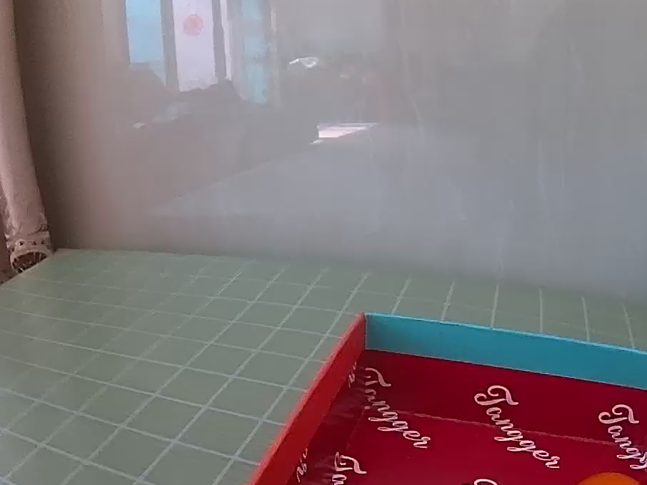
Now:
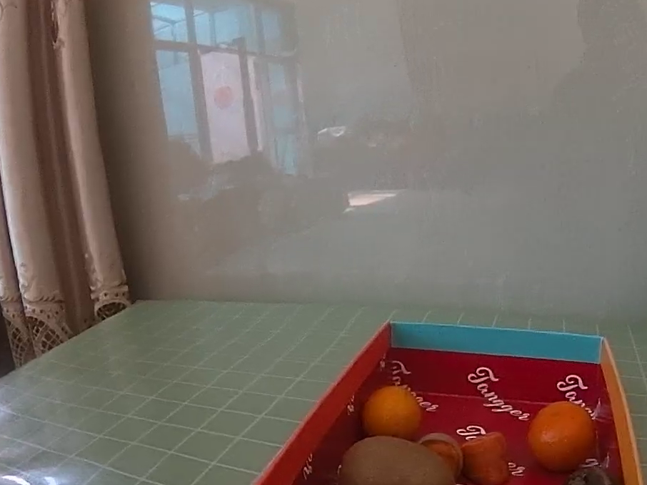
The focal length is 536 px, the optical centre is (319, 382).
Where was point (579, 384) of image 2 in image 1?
[628, 417]
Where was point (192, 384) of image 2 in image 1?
[94, 380]
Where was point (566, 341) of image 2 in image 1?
[619, 359]
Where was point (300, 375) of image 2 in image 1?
[236, 371]
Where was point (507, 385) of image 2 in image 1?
[529, 411]
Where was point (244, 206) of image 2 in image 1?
[184, 136]
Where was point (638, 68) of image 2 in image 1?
out of view
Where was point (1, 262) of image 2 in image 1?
out of view
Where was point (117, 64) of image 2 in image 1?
out of view
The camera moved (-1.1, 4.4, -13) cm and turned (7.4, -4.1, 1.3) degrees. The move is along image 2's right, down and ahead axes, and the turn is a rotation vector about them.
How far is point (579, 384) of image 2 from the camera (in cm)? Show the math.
In image 1: (628, 417)
Lens distortion: too large to triangulate
Estimated depth ≈ 36.1 cm
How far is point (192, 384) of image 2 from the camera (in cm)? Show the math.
In image 1: (94, 380)
Lens distortion: too large to triangulate
Estimated depth ≈ 47.4 cm
